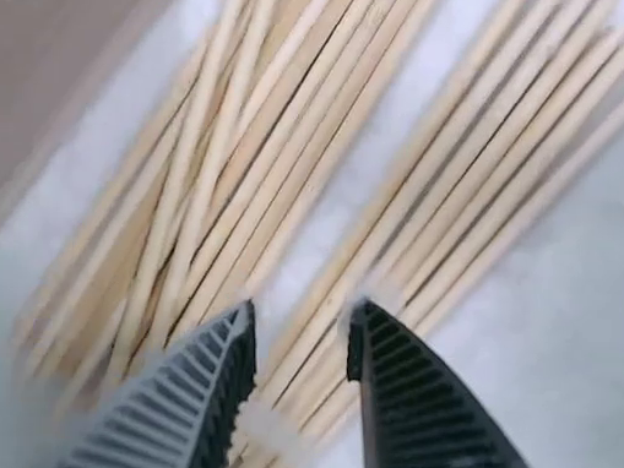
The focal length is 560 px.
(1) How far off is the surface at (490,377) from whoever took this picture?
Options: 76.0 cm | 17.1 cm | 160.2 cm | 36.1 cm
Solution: 17.1 cm
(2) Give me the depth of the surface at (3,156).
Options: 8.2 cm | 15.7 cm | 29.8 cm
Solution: 15.7 cm
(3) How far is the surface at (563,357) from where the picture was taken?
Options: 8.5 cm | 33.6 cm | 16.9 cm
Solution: 16.9 cm
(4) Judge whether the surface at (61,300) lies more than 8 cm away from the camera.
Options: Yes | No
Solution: Yes
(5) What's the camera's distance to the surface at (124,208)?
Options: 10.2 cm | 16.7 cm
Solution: 16.7 cm
